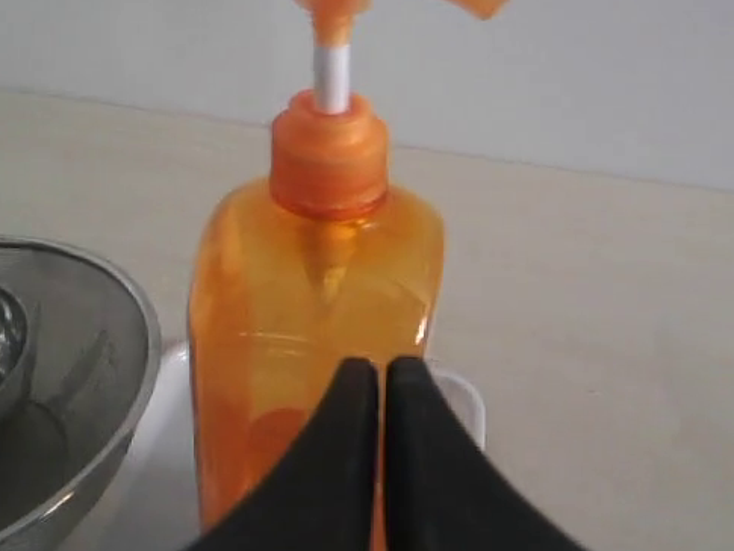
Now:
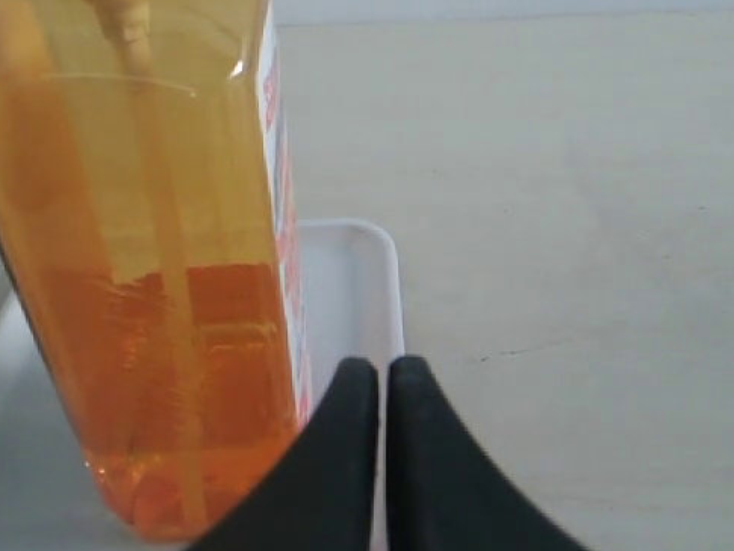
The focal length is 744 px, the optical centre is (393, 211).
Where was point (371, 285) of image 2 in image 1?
hidden
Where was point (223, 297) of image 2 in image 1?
hidden
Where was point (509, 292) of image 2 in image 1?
[582, 480]
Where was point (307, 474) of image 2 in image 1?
on the gripper
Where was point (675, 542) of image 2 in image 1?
out of view
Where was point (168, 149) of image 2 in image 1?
hidden
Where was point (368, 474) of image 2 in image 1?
on the gripper
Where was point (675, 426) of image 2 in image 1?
out of view
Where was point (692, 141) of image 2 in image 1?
out of view
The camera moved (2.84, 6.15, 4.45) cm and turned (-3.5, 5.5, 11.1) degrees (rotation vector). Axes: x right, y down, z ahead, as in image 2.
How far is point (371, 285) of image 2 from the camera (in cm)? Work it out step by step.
Same point in image 1: hidden, so can't triangulate
Depth ≈ 38.8 cm
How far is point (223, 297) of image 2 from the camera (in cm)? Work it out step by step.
Same point in image 1: hidden, so can't triangulate
Depth ≈ 21.0 cm
